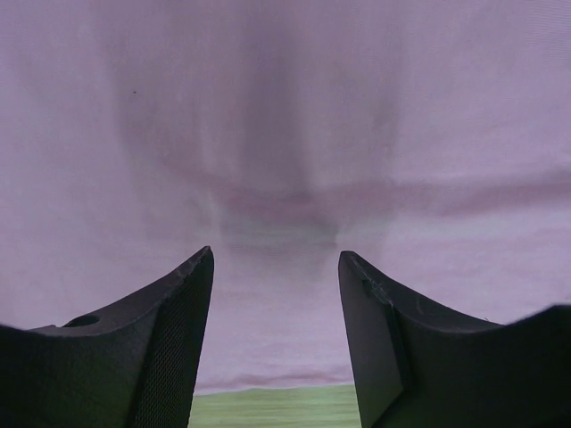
What's the depth to point (198, 53)? Roughly is fine. Write numbers in words.

Five inches

Tell me the distance from the viewpoint to point (344, 362). Roughly is fine. Write numbers in words.

Eight inches

Work out which of point (182, 35) and point (429, 341) is closer to the camera.

Point (429, 341)

